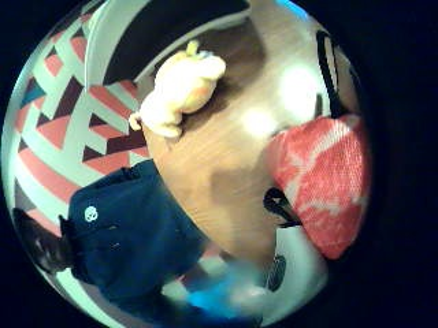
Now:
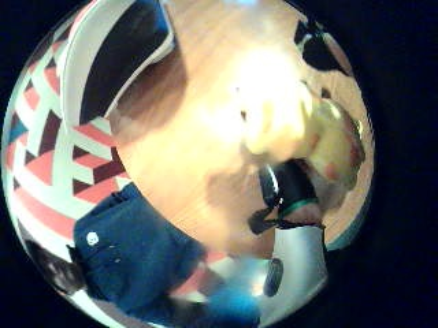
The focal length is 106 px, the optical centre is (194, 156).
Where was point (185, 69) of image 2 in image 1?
[261, 45]
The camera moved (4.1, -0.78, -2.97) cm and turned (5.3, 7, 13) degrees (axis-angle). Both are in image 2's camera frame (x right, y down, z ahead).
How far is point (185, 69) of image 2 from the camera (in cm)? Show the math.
In image 1: (261, 45)
Lens distortion: too large to triangulate
Estimated depth ≈ 10.1 cm
